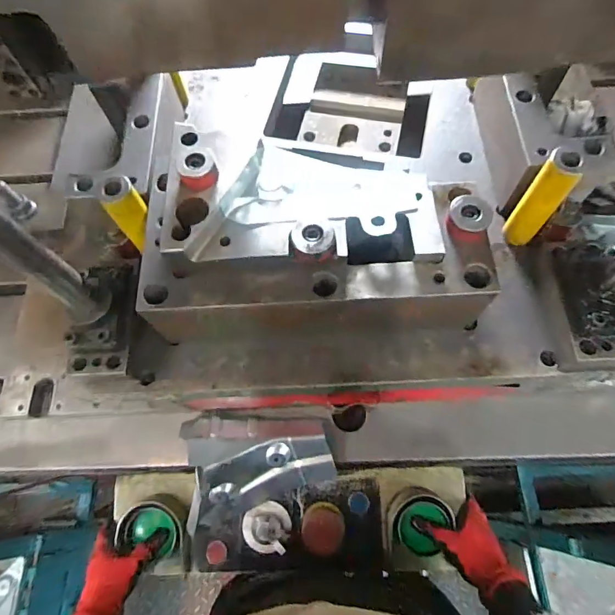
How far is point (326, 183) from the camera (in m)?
0.450
